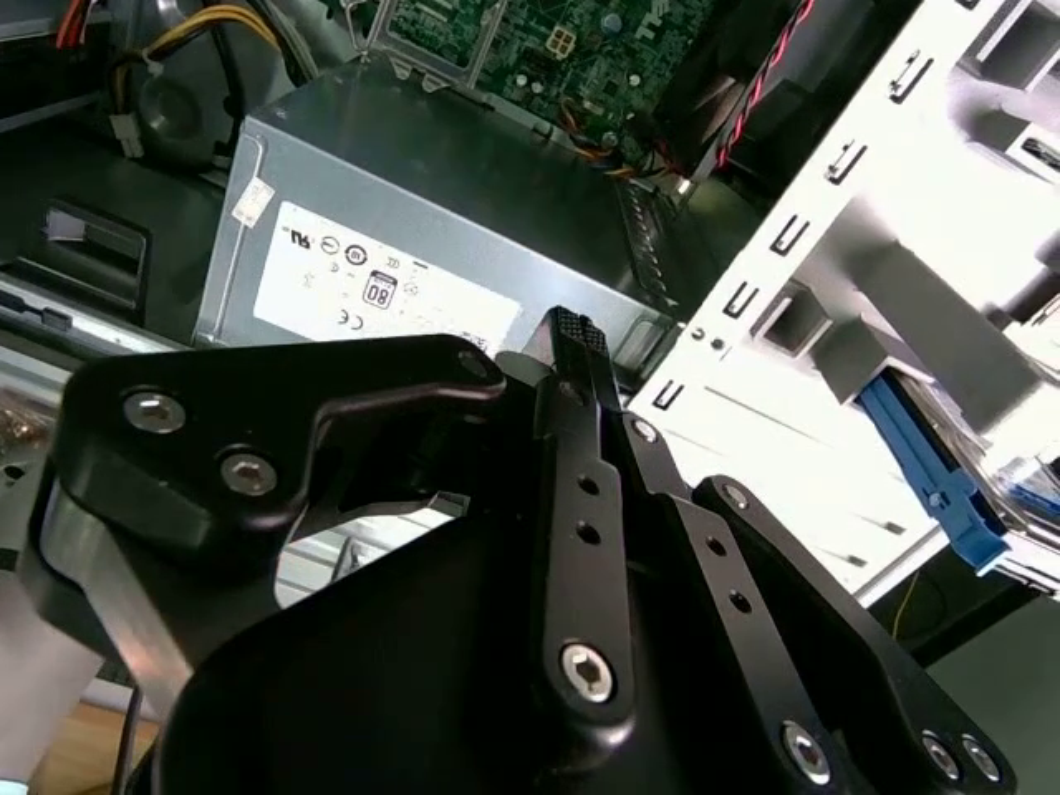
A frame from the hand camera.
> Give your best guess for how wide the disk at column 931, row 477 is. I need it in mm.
Around 22 mm
